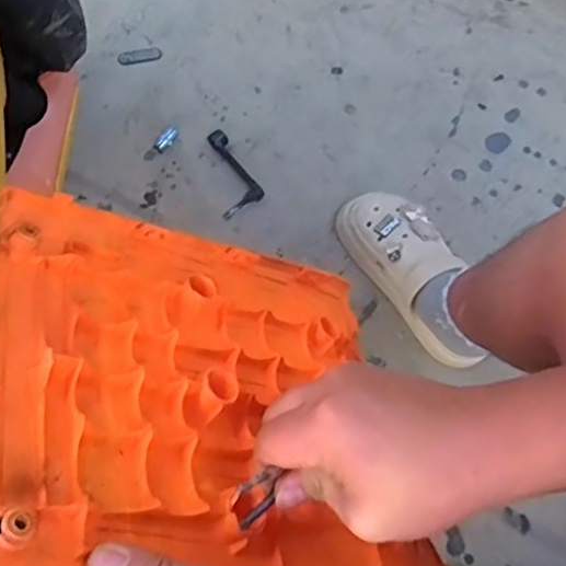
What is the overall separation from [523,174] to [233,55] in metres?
0.488

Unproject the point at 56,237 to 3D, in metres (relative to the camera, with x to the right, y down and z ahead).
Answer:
(-0.145, -0.029, 0.396)

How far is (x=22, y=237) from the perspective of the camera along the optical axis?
0.370 metres

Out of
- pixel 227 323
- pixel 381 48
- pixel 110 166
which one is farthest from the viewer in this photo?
pixel 381 48

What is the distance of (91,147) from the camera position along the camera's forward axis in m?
0.933

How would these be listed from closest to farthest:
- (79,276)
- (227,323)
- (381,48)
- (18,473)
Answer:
(18,473) < (79,276) < (227,323) < (381,48)

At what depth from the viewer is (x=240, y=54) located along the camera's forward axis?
3.304 ft

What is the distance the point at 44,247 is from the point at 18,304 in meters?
0.052

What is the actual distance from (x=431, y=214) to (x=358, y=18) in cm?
35.8

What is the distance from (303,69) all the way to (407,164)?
228mm

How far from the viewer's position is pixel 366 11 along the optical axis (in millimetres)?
1044

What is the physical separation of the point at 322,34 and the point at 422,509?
2.904 feet

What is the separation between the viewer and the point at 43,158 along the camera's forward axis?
64.2 centimetres

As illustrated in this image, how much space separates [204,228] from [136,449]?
0.604m

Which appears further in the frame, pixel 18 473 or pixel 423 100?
pixel 423 100

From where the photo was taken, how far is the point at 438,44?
103.6 centimetres

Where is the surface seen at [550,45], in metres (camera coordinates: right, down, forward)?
(0.441, -0.395, 1.067)

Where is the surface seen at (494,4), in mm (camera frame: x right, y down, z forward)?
(359, -474, 1081)

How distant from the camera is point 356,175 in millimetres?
961

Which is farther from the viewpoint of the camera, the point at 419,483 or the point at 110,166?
the point at 110,166

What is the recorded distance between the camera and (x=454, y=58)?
1030 mm

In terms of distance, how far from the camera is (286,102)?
0.988 m

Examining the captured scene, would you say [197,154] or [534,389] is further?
[197,154]
